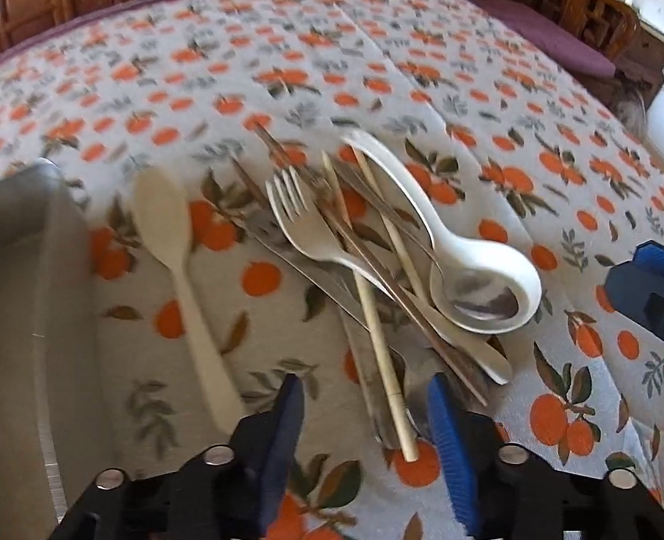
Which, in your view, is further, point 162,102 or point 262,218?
point 162,102

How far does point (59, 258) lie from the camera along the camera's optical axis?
5.44 inches

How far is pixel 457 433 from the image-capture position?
0.275ft

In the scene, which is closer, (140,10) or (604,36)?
(140,10)

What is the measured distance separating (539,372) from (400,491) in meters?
0.095

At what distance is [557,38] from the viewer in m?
0.802

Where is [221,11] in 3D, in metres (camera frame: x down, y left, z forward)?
(-0.355, 0.160, 0.414)

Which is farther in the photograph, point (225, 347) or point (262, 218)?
point (262, 218)

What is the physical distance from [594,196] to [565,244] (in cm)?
8.3

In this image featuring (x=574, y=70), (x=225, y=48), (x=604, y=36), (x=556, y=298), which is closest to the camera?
(x=556, y=298)

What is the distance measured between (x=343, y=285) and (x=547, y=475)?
139mm

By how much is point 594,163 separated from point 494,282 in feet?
0.736

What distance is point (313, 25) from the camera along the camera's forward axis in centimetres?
38.4

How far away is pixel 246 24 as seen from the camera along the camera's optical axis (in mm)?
380

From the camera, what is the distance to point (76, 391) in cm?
11.9

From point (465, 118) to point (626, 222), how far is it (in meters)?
0.167

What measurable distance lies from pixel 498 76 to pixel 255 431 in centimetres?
42.9

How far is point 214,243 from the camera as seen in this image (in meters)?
0.199

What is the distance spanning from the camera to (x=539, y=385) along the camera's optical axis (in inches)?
6.51

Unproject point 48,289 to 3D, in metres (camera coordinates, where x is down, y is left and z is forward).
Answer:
(0.006, 0.116, 0.121)

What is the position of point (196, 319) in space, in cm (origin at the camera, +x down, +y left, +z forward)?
(2.3, 6.5, 17.1)

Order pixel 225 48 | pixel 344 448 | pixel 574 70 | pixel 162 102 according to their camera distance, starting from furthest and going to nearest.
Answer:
1. pixel 574 70
2. pixel 225 48
3. pixel 162 102
4. pixel 344 448

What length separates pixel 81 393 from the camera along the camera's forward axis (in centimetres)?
12.3
